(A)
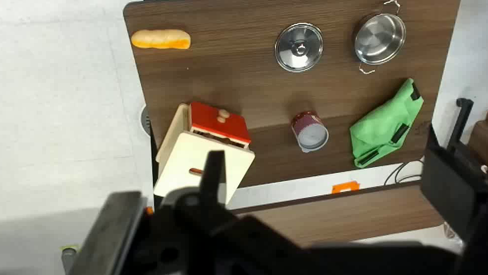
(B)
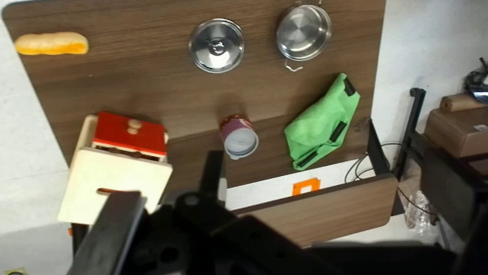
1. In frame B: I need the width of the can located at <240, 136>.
0.064 meters.
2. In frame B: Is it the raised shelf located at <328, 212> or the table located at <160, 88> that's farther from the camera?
The raised shelf.
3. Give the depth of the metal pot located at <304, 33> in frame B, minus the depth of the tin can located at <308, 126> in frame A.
-0.102 meters.
